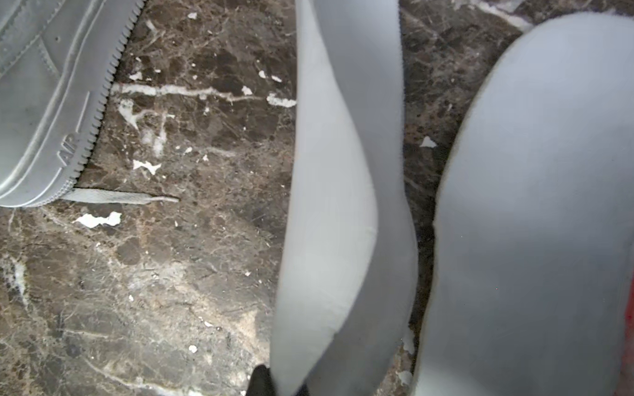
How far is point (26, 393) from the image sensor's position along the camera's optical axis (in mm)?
169

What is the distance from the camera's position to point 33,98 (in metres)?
0.133

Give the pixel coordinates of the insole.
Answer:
(342, 156)

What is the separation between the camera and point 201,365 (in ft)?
0.565

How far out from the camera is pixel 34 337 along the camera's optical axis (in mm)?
172

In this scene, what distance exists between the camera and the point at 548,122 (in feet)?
0.558

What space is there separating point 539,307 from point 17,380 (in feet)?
0.970

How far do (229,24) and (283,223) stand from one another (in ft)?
0.397

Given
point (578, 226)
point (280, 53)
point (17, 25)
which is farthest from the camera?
point (280, 53)

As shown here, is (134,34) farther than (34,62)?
Yes

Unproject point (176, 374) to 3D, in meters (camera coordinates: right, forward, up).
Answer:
(-0.083, 0.171, -0.096)

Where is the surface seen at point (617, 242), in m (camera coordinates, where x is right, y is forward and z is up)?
(0.132, 0.161, -0.018)

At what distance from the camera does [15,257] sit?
17.7 centimetres

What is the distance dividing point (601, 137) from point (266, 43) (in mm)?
175

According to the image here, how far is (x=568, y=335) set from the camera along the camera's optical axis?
15.6 cm

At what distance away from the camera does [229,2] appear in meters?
0.191

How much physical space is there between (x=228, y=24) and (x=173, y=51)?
0.126 feet
